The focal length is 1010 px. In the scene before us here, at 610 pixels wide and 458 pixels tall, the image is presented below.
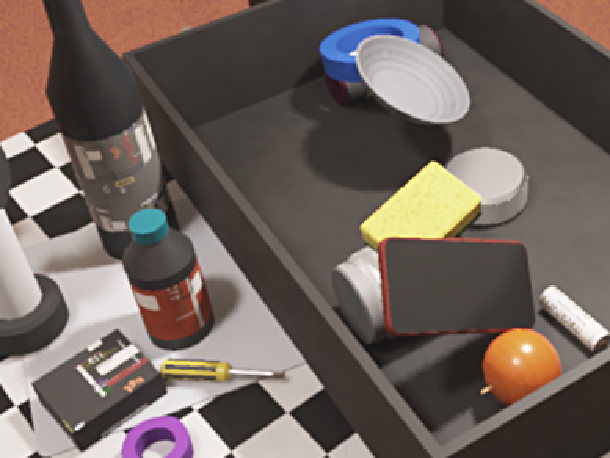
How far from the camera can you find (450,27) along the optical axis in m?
1.229

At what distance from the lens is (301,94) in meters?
1.178

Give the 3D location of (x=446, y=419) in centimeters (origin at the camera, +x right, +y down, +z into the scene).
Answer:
(11.5, 15.5, 82.1)

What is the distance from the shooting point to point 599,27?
110.18 inches

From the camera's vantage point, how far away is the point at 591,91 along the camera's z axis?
1007 millimetres

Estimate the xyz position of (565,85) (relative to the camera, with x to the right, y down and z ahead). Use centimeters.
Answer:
(27.8, -15.3, 104.8)

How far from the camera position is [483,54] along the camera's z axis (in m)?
1.182

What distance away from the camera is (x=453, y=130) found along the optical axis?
1091 millimetres

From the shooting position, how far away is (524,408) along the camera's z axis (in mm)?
676

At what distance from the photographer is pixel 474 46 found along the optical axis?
1195mm

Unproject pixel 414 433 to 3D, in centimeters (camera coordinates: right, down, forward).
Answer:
(7.4, 13.6, 67.6)

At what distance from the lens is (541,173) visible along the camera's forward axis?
102.1cm
